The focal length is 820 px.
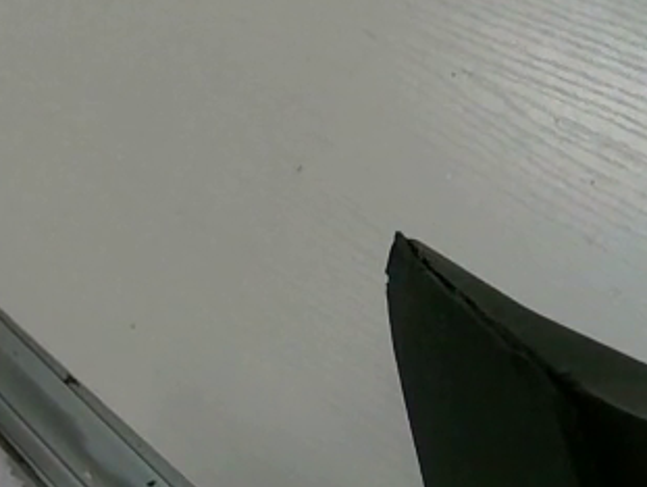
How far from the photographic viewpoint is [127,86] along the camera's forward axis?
0.373 meters

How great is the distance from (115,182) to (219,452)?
129 mm

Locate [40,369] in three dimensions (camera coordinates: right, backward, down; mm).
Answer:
(-132, -374, 59)

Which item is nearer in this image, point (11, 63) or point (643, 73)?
point (643, 73)

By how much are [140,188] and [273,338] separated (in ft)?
0.306

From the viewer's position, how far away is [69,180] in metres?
0.379

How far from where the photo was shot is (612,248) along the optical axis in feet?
0.971

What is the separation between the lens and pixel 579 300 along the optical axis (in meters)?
0.298

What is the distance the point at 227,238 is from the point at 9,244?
0.397 ft

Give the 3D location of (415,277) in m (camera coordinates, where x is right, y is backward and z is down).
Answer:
(0.014, -0.136, 0.005)

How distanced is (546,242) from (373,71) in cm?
9.4

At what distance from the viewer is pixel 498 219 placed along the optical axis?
31.0 centimetres

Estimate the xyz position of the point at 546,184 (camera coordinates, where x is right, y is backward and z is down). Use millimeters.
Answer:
(79, -305, -22)

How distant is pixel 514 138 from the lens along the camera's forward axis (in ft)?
1.019

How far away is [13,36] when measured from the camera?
40.2 cm

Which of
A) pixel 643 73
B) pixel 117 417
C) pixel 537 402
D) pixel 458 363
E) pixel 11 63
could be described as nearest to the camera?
pixel 537 402

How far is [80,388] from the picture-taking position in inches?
14.34

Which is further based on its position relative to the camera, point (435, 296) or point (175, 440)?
point (175, 440)

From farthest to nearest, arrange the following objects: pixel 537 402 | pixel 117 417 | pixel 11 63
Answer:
pixel 11 63
pixel 117 417
pixel 537 402

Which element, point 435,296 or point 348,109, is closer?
point 435,296

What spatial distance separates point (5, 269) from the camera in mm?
387

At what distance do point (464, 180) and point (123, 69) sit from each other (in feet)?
0.554
